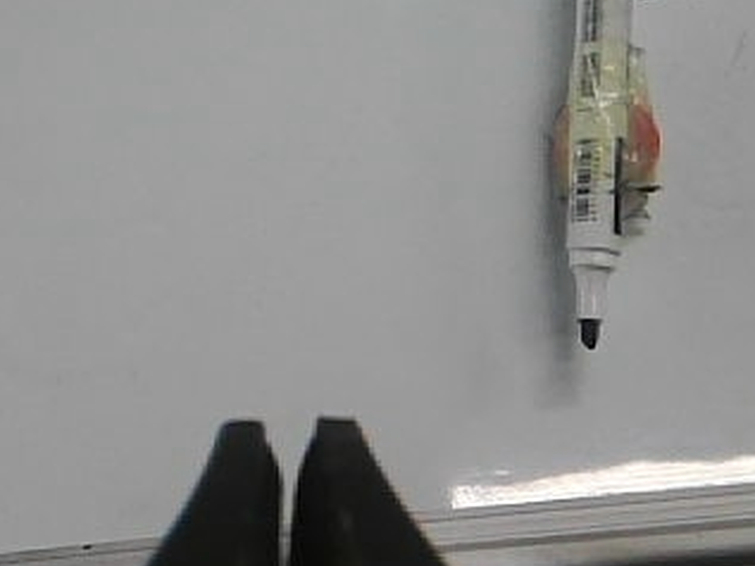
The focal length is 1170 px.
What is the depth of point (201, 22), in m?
0.372
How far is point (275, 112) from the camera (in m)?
0.360
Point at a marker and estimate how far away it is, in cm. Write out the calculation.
Pixel: (601, 93)
Endpoints: (567, 114), (629, 115)
Apparent span = sqrt((629 - 567)^2 + (115 - 114)^2) = 62 px
Actual span: about 1.7 cm
Depth = focal length * actual span / apparent span = 1170 * 1.7 / 62 = 32.1 cm
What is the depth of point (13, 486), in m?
0.325
